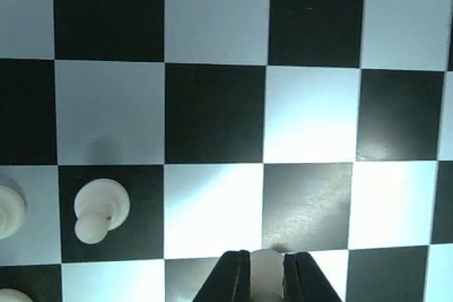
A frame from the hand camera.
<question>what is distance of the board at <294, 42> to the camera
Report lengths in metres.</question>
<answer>0.139 metres</answer>
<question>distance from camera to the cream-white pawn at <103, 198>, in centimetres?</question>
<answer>12.7 centimetres</answer>
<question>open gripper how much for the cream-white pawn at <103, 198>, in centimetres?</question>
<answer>1.5 centimetres</answer>
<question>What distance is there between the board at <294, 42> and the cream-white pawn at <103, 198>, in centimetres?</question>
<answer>7.4 centimetres</answer>
